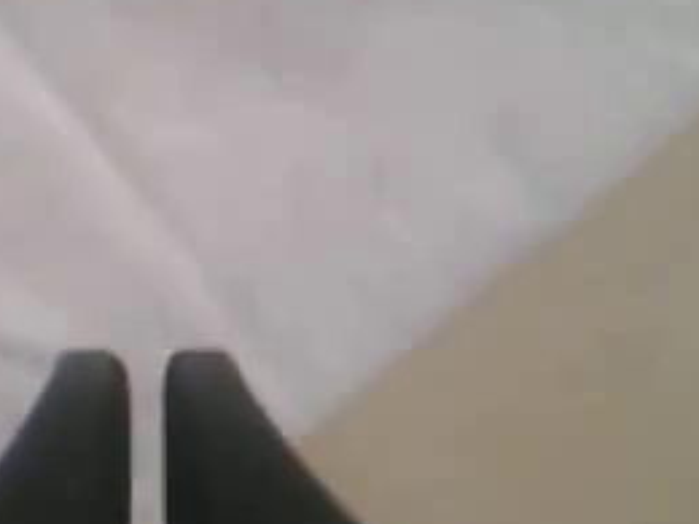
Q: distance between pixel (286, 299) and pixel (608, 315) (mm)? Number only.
58
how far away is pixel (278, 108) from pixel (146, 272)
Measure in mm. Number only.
31
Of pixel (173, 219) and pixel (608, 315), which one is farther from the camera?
pixel (608, 315)
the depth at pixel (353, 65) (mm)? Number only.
200
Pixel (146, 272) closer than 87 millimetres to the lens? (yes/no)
no
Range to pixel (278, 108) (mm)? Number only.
197
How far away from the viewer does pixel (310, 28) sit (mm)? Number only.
197
